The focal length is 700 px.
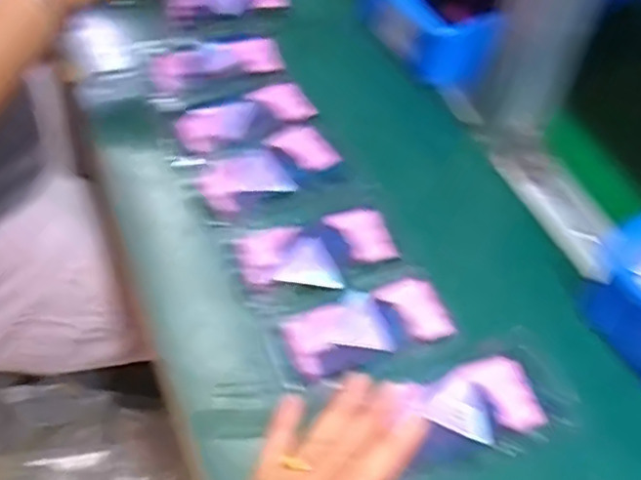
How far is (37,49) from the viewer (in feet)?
1.892

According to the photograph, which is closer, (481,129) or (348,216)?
(348,216)

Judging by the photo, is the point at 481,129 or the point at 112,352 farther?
the point at 112,352

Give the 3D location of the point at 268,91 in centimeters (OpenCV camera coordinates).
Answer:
(-4.5, -12.7, 59.2)

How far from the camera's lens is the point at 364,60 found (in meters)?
0.632

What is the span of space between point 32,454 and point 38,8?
51.2 centimetres

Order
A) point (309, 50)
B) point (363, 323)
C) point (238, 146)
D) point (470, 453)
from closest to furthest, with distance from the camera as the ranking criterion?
point (470, 453) < point (363, 323) < point (238, 146) < point (309, 50)

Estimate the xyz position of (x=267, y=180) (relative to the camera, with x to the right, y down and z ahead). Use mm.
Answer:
(-41, -47, 538)

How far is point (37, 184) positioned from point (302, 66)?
308 mm

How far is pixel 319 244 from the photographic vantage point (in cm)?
49.4

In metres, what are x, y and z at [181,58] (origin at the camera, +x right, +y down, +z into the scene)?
(-0.122, -0.160, 0.607)

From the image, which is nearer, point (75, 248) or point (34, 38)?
point (34, 38)

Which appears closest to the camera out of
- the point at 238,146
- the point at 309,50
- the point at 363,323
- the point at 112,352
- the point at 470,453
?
the point at 470,453

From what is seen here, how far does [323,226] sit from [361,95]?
15.0cm

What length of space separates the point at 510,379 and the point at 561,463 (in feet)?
0.186

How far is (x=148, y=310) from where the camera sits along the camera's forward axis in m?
0.731

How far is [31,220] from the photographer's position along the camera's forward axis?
0.663 metres

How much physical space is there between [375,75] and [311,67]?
5.8 cm

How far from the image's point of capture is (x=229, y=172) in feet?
1.779

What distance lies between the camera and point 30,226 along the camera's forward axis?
662 mm

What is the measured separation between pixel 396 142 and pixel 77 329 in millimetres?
368

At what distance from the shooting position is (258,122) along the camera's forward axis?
1.875 ft

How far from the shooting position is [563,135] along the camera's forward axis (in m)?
0.557
